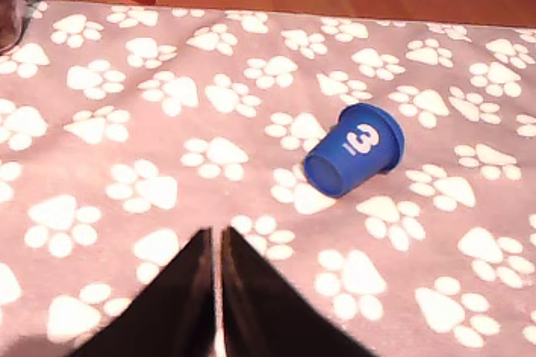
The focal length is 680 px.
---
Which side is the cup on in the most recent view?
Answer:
Right
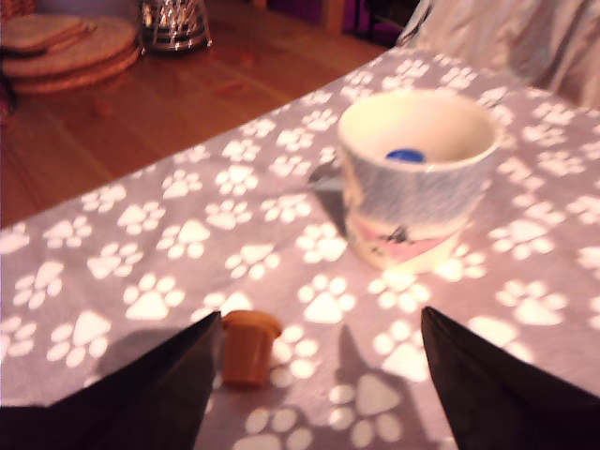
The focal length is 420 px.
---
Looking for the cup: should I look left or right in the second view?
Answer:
Right
